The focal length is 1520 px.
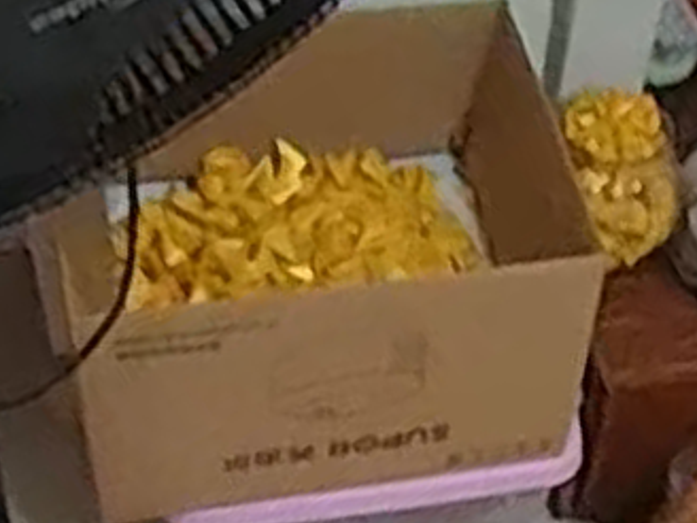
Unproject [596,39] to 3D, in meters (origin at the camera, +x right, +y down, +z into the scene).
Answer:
(0.234, -0.210, 1.435)

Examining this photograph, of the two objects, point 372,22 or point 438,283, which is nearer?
point 438,283

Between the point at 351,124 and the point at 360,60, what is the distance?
0.208 feet

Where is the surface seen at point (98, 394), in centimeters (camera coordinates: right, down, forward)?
(-18.3, 9.8, 113.6)

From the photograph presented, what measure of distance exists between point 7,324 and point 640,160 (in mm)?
635

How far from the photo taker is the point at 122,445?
3.904 ft

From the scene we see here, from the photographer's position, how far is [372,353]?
117.1cm

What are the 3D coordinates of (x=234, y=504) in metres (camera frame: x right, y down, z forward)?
(-0.097, 0.208, 1.301)

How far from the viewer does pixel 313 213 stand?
133.7 centimetres

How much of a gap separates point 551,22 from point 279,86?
0.852ft

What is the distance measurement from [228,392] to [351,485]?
0.190 meters

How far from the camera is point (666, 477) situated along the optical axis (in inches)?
56.32

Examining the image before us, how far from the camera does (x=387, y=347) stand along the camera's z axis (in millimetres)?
1168

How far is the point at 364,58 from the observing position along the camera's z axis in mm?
1392

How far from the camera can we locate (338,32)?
1369mm

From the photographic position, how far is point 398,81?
1.416 metres

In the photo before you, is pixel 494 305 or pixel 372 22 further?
pixel 372 22

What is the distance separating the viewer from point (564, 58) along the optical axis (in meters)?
1.435

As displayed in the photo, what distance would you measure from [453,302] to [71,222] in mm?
450

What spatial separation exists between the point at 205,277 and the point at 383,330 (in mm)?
210
